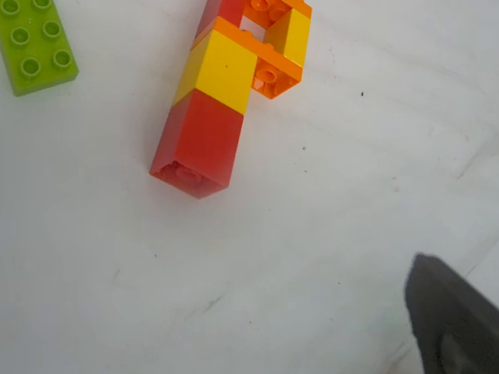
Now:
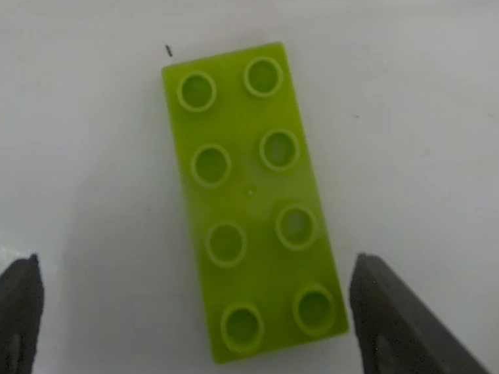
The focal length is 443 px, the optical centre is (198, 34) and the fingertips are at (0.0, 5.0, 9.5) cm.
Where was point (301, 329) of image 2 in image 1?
[57, 65]
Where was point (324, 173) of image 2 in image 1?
[62, 15]
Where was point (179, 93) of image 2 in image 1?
out of view
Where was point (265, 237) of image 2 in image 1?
[38, 33]
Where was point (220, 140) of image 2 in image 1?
out of view
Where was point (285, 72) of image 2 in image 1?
out of view
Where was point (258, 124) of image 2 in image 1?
out of view
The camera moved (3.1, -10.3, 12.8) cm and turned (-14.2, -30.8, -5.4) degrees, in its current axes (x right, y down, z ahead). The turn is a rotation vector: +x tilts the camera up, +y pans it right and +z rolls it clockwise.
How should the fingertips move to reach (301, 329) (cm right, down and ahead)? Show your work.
In image 1: (57, 65)
Lens distortion: small
With the camera's turn undone = (57, 65) rotated by (14.2, 30.8, 5.4) degrees = (305, -50)
Shift in y = -50 - 329 = -379 px
Pixels from centre = -50 - 34 = -84 px
Depth = (focal length * move down - pixels from centre * move ahead) / shift = (443 * (-10.3) - (-84) * 12.8) / (-379) = (-4562.9 - (-1075.2)) / (-379) = -3487.7 / (-379) = 9.2 cm
Right of the camera: about 2.1 cm
Down from the camera: about 5.7 cm
From the fingertips = (right, down, depth) - fingertips = (2.1, 5.7, 9.2) - (0.0, 5.0, 9.5) = (2.1, 0.7, -0.3) cm
Would the fingertips close on that exact spot? maybe
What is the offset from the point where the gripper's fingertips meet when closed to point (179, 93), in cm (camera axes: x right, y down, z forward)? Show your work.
In image 1: out of view, so can't triangulate
Estimated depth: about 10.4 cm
Right of the camera = (x - centre x) * depth / focal length = (179 - 198) * 10.4 / 443 = -0.4 cm
Down from the camera = (y - centre y) * depth / focal length = (93 - 34) * 10.4 / 443 = 1.4 cm
From the fingertips = (right, down, depth) - fingertips = (-0.4, 1.4, 10.4) - (0.0, 5.0, 9.5) = (-0.4, -3.6, 0.9) cm
Would the fingertips close on that exact spot? no
